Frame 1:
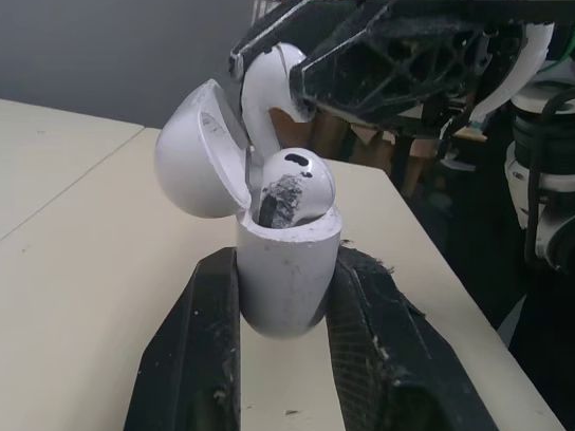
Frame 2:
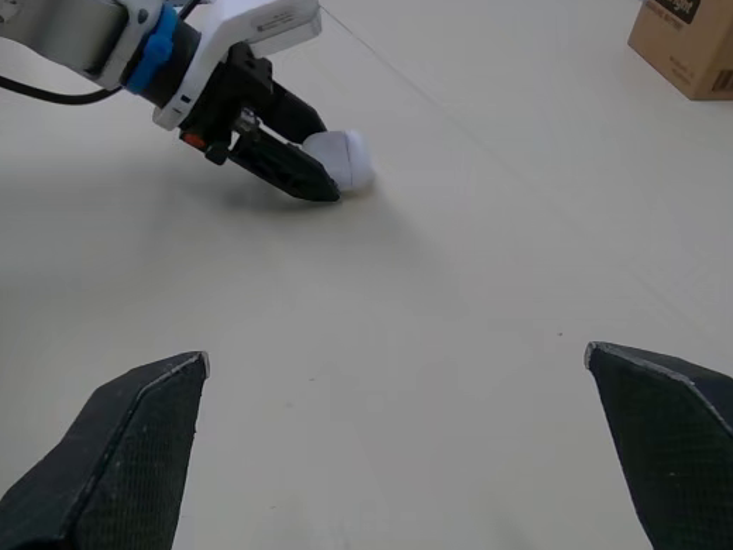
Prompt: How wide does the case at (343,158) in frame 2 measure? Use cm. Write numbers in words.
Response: five centimetres

